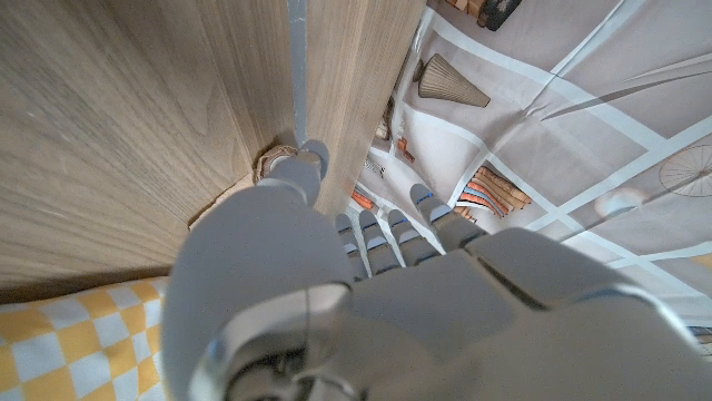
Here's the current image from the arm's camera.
Find the distance between the surface at x=273, y=127 and the camera. Report lengths in centimeters. Reply in plain English.
Answer:
In this image, the depth of the surface at x=273, y=127 is roughly 25.9 cm.
What's the depth of the surface at x=442, y=131 in this frame? Report lengths in centimeters. Reply in plain English.
Answer:
Seen from the camera, the surface at x=442, y=131 lies at a depth of 50.6 cm.
For my depth test, please say which of the surface at x=402, y=138 and the surface at x=193, y=172 is the farther object. Reply in plain English.
Answer:
Out of the surface at x=402, y=138 and the surface at x=193, y=172, the one further from the camera is the surface at x=402, y=138.
how far away is the surface at x=461, y=155 from the camera in this shot
Report lengths in centimeters. Reply in plain English.
Answer:
The depth of the surface at x=461, y=155 is 52.6 cm.
What's the length of the vector from the surface at x=567, y=207 to the surface at x=273, y=127? Report lengths in centimeters. Reply in plain English.
Answer:
From the surface at x=567, y=207 to the surface at x=273, y=127 it is 48.1 cm.
In this picture, how far from the camera is the surface at x=567, y=207? Report lengths in centimeters. Reply in plain English.
Answer:
Seen from the camera, the surface at x=567, y=207 lies at a depth of 41.8 cm.
depth of the surface at x=536, y=155
Report lengths in centimeters. Reply in plain English.
Answer:
The z-distance from the camera to the surface at x=536, y=155 is 40.9 cm.
